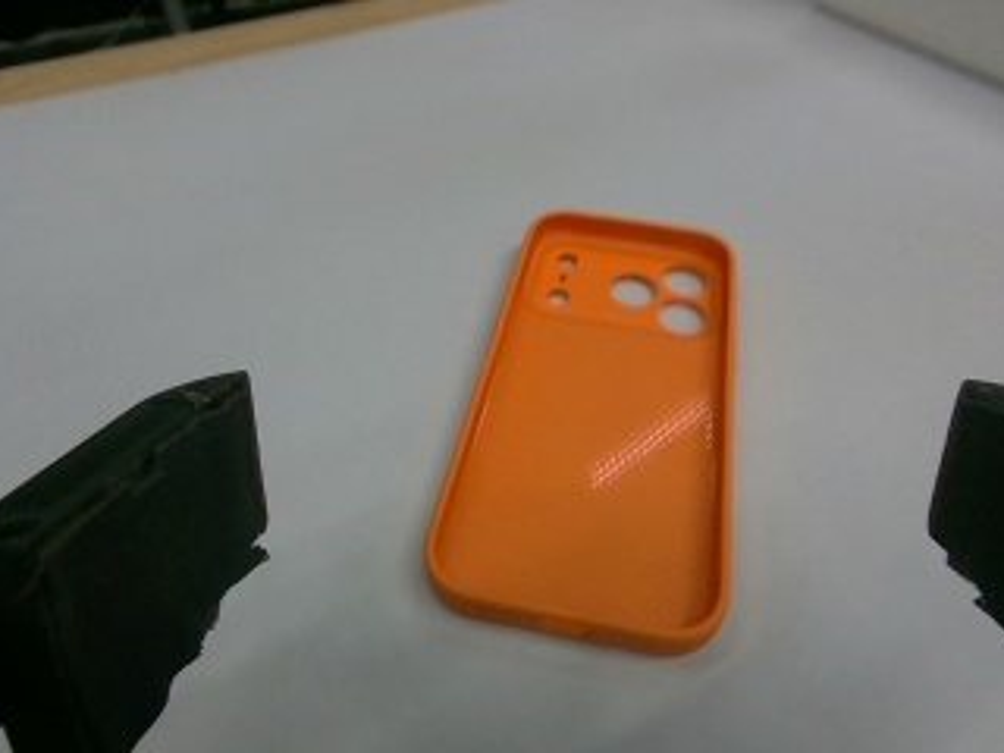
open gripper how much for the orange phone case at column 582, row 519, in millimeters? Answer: 77 mm
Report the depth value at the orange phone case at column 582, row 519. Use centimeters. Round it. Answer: 18 cm
